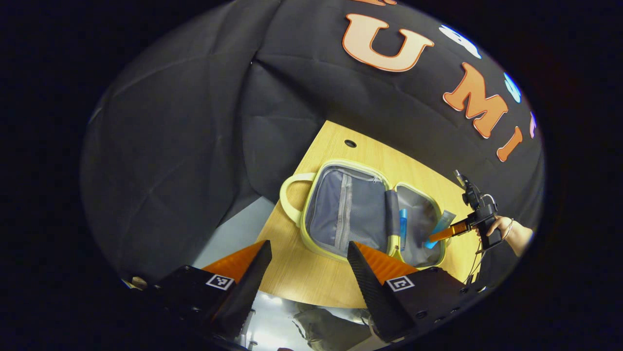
Q1. How far back from the lens is point (239, 170), in mm?
A1. 845

Q2. Say the depth of point (425, 166). Give it in mm.
A2. 735

Q3. What distance is point (308, 286) from the camera at, in mm?
A3. 240

Q4. Tell me which of point (298, 88) and point (215, 240) sits nearer to the lens.
A4. point (298, 88)

